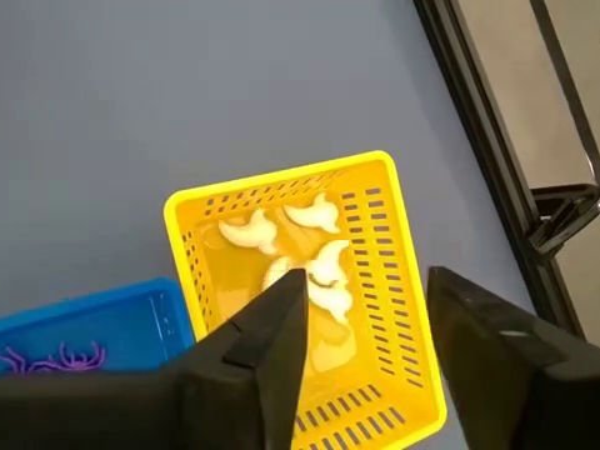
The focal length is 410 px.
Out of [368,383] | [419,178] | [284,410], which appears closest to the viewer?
[284,410]

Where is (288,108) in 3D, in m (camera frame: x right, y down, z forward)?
(-0.007, -0.072, 0.250)

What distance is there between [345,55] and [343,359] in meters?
0.20

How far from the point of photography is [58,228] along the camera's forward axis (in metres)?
0.21

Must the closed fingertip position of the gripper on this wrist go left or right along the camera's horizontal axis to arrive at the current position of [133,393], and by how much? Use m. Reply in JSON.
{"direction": "left", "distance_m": 0.031}

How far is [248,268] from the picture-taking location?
24.0 cm

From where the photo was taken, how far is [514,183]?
285 mm

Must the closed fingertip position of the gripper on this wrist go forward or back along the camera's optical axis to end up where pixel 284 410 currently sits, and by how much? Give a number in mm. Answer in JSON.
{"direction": "back", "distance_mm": 31}

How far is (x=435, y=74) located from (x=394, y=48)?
0.04 metres

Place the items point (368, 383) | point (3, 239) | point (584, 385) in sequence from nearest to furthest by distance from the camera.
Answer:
point (584, 385)
point (3, 239)
point (368, 383)

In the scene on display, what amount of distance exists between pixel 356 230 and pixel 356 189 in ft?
0.09

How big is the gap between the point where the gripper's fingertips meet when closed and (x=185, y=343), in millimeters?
100

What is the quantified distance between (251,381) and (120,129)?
0.657 feet

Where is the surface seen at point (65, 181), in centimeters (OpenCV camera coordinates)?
(-11.9, -2.2, 21.3)

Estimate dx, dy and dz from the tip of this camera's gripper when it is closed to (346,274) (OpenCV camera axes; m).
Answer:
(0.013, 0.013, 0.148)

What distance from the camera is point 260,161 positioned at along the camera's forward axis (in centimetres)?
24.4

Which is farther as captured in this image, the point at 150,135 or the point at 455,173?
the point at 455,173

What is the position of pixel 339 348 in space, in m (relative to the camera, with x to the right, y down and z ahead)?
(0.025, 0.078, 0.255)

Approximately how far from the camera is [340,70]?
261mm

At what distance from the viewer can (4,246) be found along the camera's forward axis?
8.07 inches

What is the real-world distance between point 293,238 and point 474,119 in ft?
0.51

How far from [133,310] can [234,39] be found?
0.536 feet

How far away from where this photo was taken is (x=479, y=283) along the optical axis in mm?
292

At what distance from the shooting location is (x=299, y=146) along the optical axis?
0.25m

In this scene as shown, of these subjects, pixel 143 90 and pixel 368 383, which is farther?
pixel 368 383

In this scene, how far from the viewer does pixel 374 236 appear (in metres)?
0.23

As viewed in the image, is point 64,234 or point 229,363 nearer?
point 229,363
